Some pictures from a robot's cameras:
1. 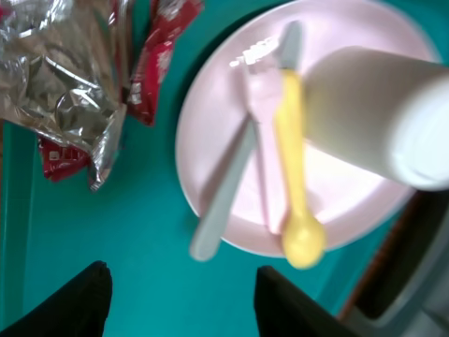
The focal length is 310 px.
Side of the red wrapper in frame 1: left.
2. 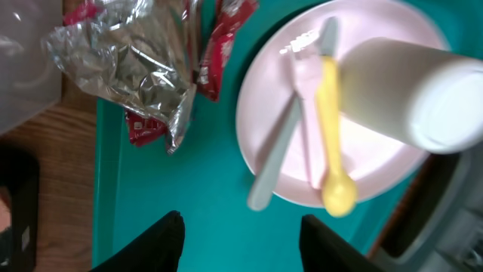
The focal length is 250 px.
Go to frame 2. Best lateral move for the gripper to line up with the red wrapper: left.
